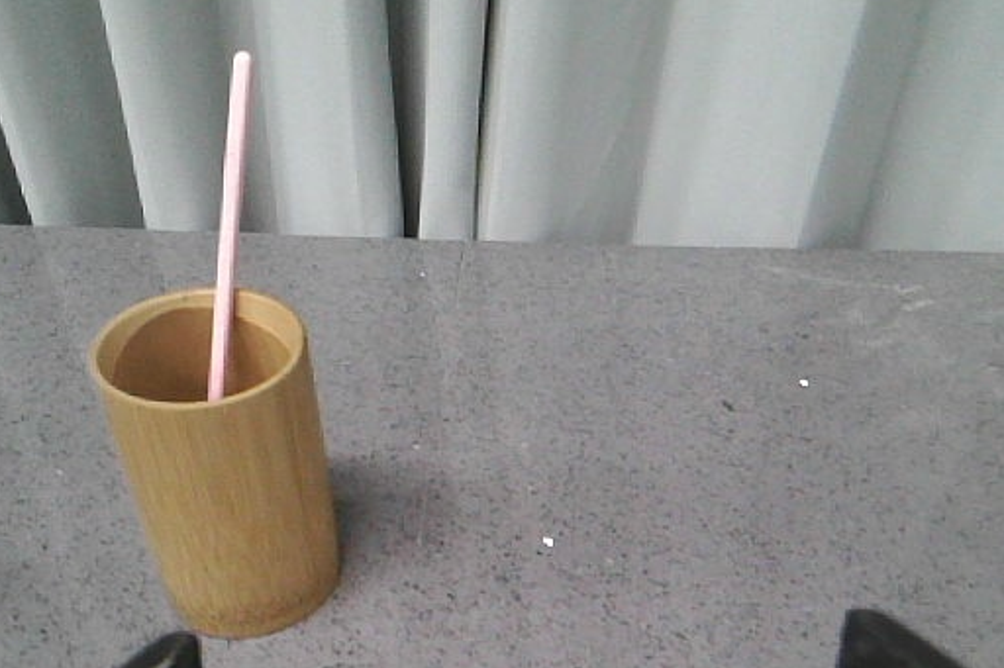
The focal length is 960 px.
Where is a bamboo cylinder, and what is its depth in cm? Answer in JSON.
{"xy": [228, 477], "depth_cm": 35.7}
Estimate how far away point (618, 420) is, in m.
0.545
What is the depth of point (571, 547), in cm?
46.7
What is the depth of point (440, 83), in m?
0.634
